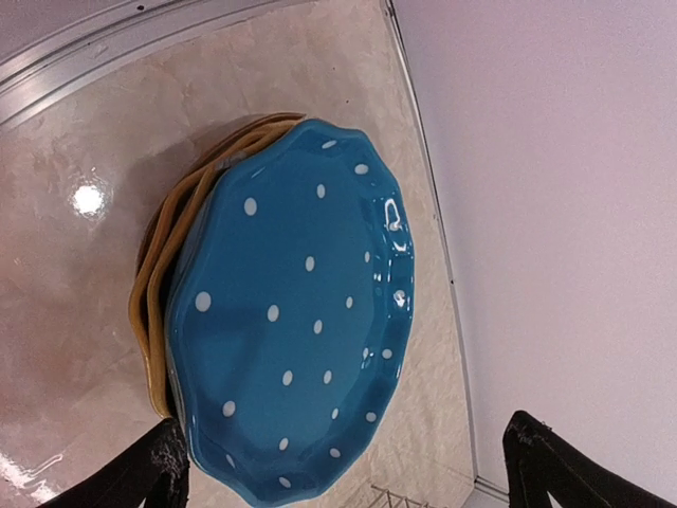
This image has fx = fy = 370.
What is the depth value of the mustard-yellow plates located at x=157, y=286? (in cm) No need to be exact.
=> About 13 cm
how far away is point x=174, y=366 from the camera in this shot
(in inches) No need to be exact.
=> About 5 in
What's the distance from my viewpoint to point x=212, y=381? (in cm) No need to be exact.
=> About 14 cm
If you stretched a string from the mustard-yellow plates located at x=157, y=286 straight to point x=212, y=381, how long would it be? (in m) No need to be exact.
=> About 0.04 m
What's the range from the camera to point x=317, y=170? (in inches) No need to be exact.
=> About 7 in
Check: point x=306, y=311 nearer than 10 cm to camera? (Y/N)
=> N
